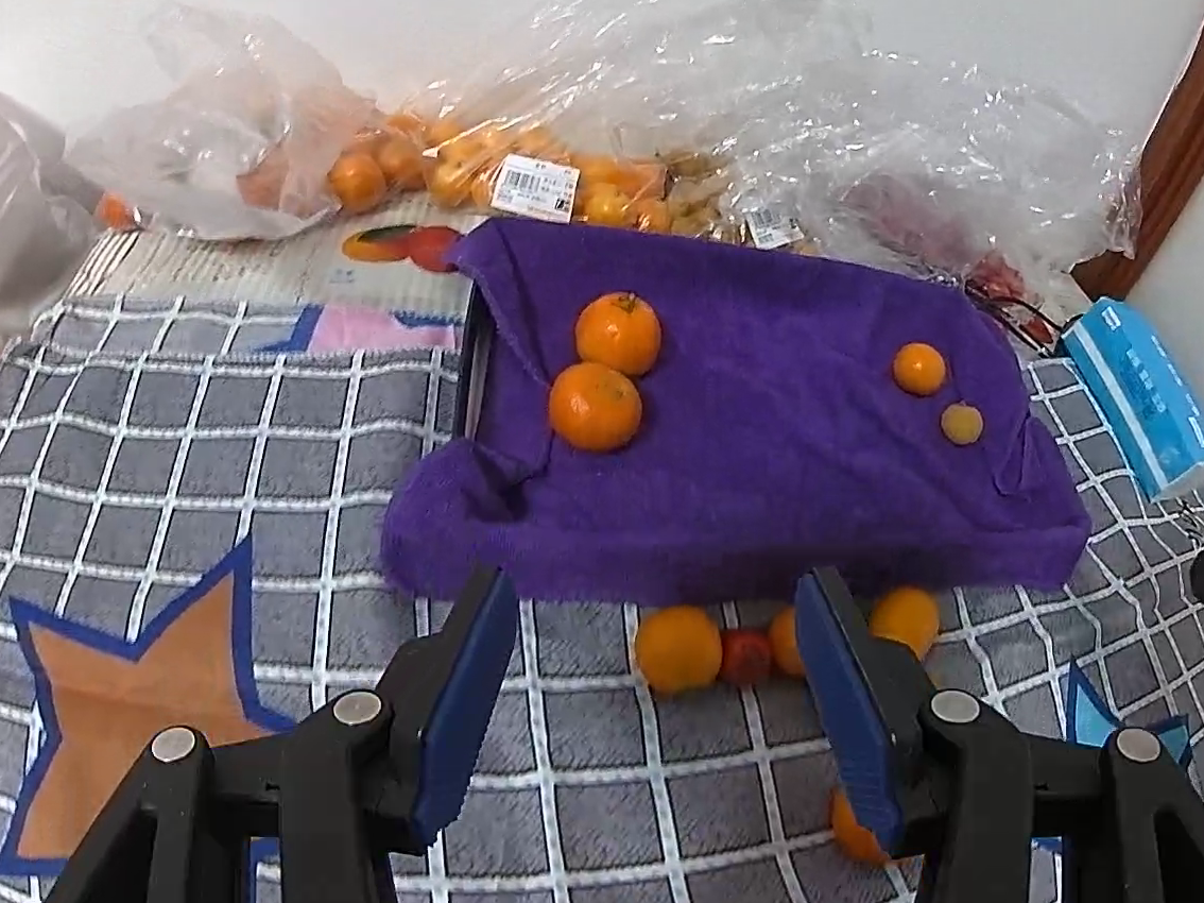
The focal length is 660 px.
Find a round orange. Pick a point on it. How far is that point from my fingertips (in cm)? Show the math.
Where the fingertips would meet: at (653, 585), depth ≈ 13.1 cm
Round orange: at (675, 648), depth ≈ 22.8 cm
Forward = object depth − fingertip depth = 22.8 − 13.1 = 9.7 cm
Right of the fingertips ≈ 0.8 cm
Down from the fingertips ≈ 5.0 cm
Distance = √(forward² + right² + down²) = √(9.7² + 0.8² + 5.0²) = 10.9 cm
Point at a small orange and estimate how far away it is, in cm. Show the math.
Pixel: (592, 403)
Edge pixels: (549, 407), (641, 407)
Size in the image = 641 − 549 = 92 px
Physical size ≈ 4.1 cm
Depth = focal length × physical size ÷ size in the image = 660 × 4.1 ÷ 92 = 29.4 cm
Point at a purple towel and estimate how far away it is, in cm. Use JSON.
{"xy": [775, 456], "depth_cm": 32.5}
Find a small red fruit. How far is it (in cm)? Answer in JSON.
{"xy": [746, 652], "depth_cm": 23.8}
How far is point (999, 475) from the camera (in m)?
0.345
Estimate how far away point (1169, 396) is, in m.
0.368
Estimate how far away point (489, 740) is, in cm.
21.0
